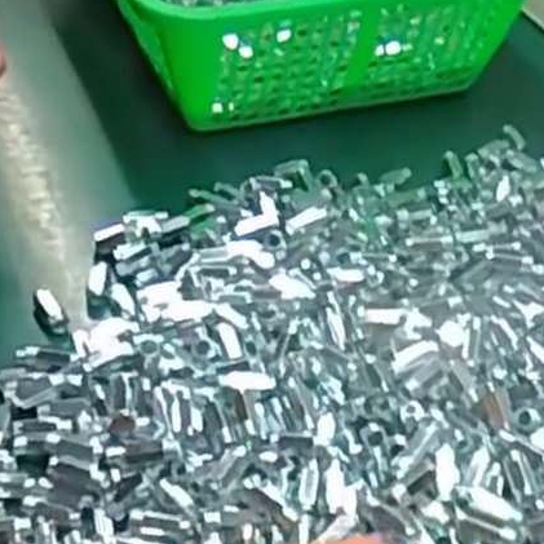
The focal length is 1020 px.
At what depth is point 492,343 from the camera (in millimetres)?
531

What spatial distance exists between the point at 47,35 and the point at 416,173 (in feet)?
1.068

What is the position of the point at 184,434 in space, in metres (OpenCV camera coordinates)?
(-0.040, 0.075, 0.470)

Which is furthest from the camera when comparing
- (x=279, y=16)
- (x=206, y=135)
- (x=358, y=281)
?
(x=206, y=135)

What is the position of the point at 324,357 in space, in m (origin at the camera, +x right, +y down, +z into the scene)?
(0.027, 0.044, 0.522)

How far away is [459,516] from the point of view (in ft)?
1.483

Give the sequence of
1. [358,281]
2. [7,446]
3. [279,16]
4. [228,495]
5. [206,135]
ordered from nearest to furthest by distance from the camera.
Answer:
[228,495]
[7,446]
[358,281]
[279,16]
[206,135]

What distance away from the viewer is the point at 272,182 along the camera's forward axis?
0.654 m

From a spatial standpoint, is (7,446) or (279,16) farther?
(279,16)

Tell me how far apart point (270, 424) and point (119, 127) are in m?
0.300

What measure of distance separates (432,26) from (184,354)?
0.322m

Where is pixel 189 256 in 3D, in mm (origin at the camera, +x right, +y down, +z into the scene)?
(-48, -9, 591)

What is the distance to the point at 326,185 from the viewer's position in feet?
2.099

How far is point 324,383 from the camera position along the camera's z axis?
1.660ft

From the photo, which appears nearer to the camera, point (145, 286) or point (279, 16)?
point (145, 286)

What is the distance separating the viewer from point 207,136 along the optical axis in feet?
2.356

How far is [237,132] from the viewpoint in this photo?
2.361 ft

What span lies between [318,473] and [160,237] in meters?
0.205

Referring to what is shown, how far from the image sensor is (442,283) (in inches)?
22.44

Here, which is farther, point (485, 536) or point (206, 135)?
point (206, 135)

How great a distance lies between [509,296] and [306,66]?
0.217 meters

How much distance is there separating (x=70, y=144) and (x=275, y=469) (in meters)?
0.335

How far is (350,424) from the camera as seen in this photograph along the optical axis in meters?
0.495
